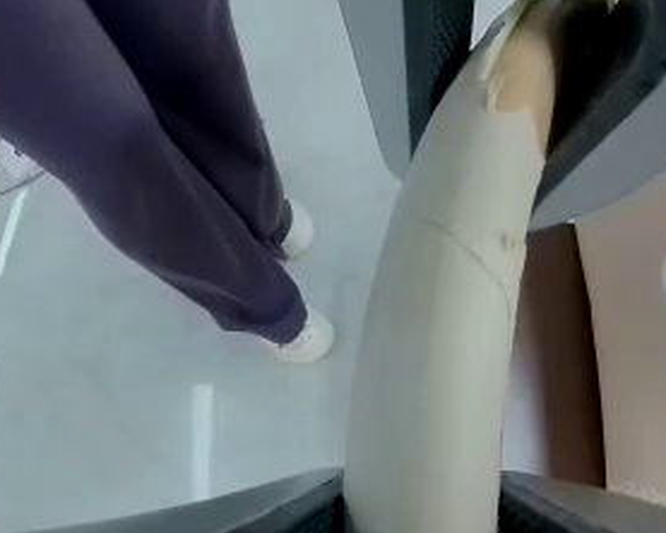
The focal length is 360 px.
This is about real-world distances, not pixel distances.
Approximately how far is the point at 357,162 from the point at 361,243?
0.201 metres

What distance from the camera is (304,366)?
73.1 centimetres

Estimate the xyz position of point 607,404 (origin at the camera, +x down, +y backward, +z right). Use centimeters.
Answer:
(13.6, -27.2, 26.3)

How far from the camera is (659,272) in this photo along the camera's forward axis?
23.0 centimetres

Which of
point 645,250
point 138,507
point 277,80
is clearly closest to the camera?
point 645,250

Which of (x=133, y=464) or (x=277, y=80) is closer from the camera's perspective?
(x=133, y=464)

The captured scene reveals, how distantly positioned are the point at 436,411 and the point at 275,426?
714 mm

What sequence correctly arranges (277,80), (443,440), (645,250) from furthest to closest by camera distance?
(277,80), (645,250), (443,440)

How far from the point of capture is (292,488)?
0.090m

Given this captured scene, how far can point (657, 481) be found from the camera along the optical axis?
0.644 ft

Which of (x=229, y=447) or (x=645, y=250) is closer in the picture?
(x=645, y=250)

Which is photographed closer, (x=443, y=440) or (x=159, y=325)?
(x=443, y=440)

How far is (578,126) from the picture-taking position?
0.077 meters

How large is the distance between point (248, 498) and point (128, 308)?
2.864 feet

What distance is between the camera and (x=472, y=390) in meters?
0.070

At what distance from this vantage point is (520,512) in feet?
0.222

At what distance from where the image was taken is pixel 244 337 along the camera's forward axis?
767 millimetres

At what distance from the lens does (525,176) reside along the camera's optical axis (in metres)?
0.083

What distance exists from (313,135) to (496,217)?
85.5cm

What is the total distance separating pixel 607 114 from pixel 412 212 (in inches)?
2.19

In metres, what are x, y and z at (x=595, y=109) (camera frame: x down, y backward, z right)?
(-0.041, -0.071, 0.062)

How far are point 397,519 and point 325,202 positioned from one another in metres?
0.776

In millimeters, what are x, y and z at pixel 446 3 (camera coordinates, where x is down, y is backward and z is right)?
(-73, -85, 27)
